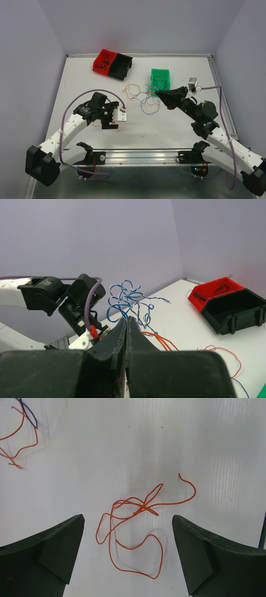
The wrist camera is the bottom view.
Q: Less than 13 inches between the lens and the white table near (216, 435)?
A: yep
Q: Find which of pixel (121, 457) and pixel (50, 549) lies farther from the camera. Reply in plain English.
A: Of the two, pixel (121, 457) and pixel (50, 549), the farther is pixel (121, 457).
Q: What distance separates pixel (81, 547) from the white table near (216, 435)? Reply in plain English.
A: Measured point to point, pixel (81, 547) and the white table near (216, 435) are 10.7 inches apart.
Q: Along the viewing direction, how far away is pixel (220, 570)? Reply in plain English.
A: Pixel (220, 570) is at a depth of 2.7 inches.
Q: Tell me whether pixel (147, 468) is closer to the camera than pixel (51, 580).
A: nope
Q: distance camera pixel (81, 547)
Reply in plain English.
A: Pixel (81, 547) appears at a camera distance of 11.5 inches.
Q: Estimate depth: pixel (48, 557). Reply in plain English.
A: The camera's distance to pixel (48, 557) comes out to 3.5 inches.
